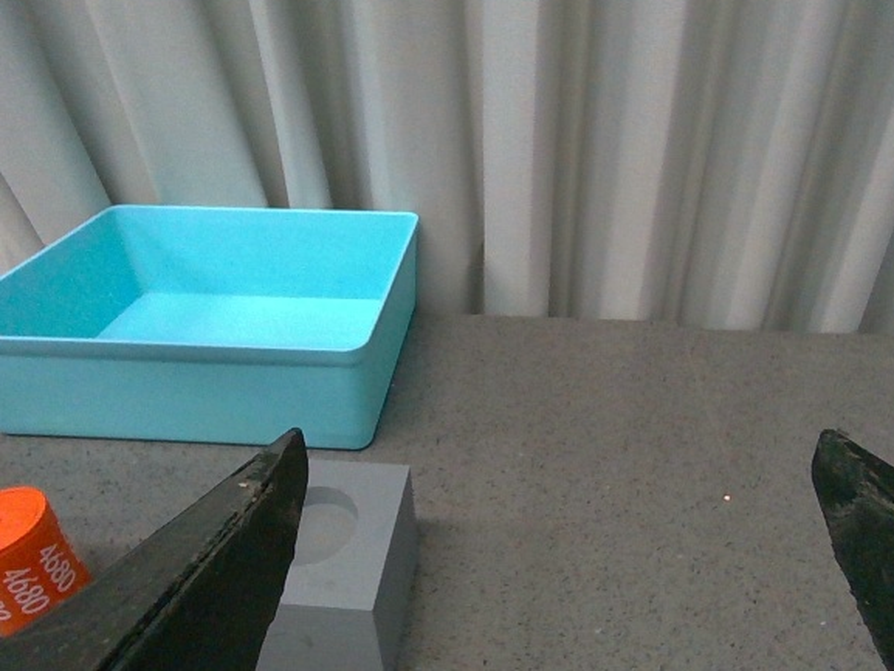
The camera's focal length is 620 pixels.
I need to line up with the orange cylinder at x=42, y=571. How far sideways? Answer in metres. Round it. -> 0.25 to the left
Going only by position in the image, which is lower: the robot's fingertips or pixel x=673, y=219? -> the robot's fingertips
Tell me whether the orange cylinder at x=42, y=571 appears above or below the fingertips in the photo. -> below
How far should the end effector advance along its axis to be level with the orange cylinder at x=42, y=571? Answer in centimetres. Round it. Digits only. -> 13
